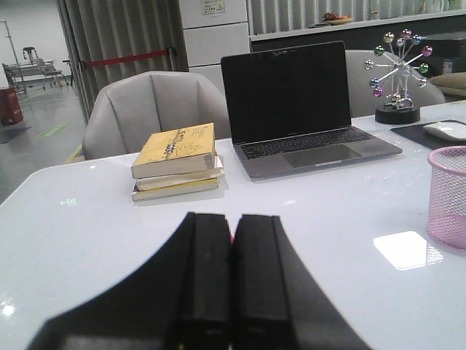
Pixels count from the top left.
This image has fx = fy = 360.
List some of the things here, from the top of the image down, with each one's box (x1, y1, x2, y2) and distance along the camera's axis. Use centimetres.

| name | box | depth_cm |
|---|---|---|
| colorful ball sculpture | [364, 29, 433, 110] | 87.0 |
| laptop | [221, 42, 402, 178] | 85.3 |
| gray chair | [346, 50, 446, 117] | 115.7 |
| gray chair | [82, 71, 230, 160] | 112.7 |
| black mouse pad | [391, 120, 466, 149] | 79.9 |
| white computer mouse | [423, 121, 466, 141] | 72.3 |
| yellow book | [131, 122, 215, 179] | 66.1 |
| pink mesh basket | [427, 146, 466, 249] | 40.4 |
| yellow book | [132, 178, 218, 201] | 63.9 |

